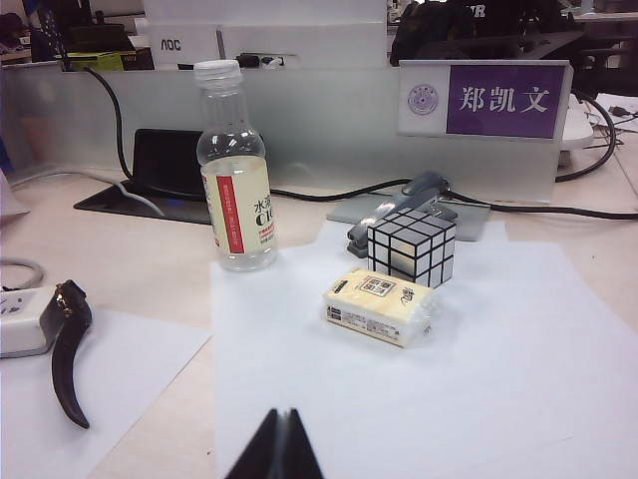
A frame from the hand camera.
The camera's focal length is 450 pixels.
Q: How far off is the small cream packet from whoever took this picture? I need it in cm.
A: About 35.6 cm.
Q: Range to the power strip? I need it in cm.
A: About 36.7 cm.
Q: How long is the small cream packet? I need it in cm.
A: About 8.7 cm.
Q: Looking at the picture, what's the actual width of the small cream packet? I need it in cm.
A: About 5.4 cm.
Q: Judging from the image, how far is the power strip seen at (19, 316) from the small cream packet seen at (381, 306)? I need it in cm.
A: About 29.1 cm.
